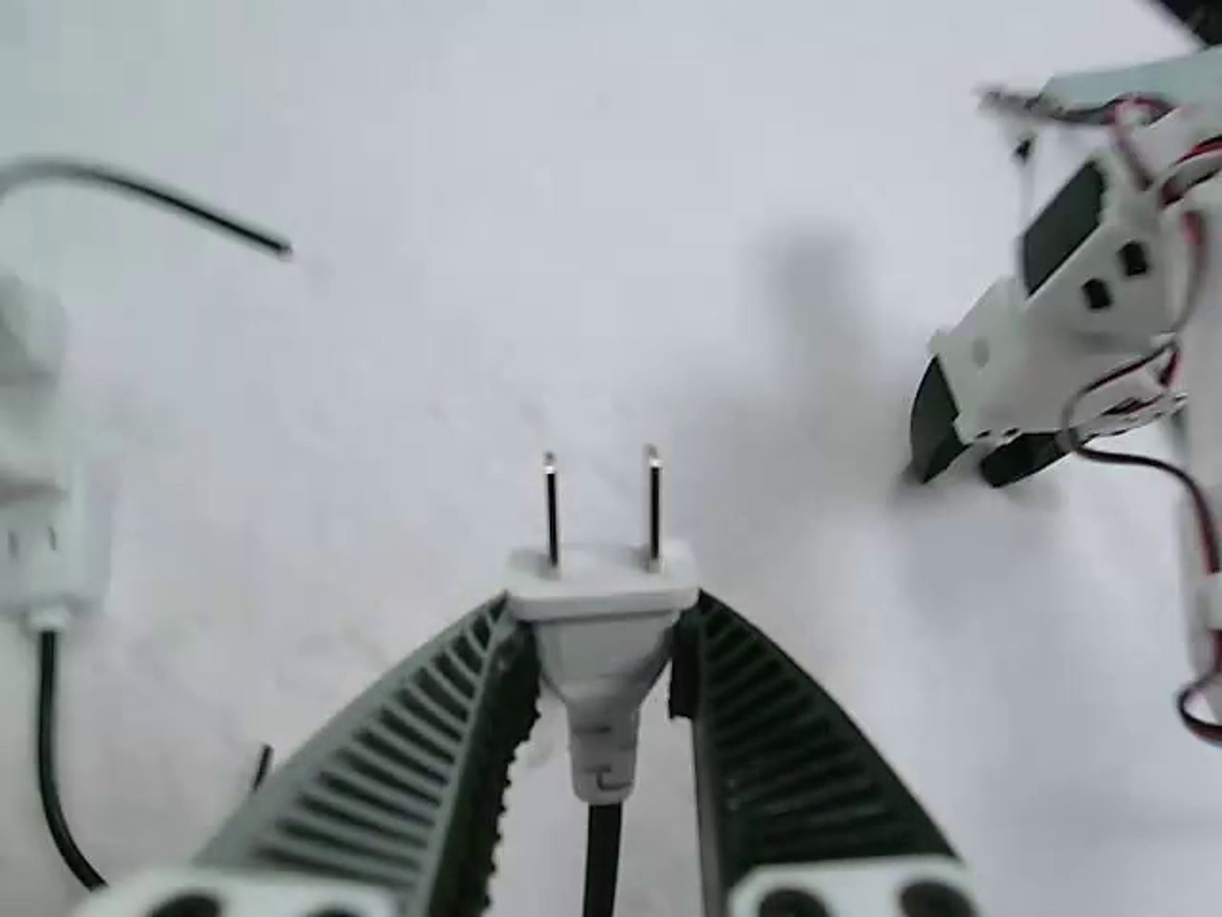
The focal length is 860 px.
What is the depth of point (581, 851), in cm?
28.8
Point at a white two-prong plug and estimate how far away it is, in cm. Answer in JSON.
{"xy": [600, 606], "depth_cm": 11.8}
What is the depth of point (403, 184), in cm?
36.2
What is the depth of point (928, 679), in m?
0.322
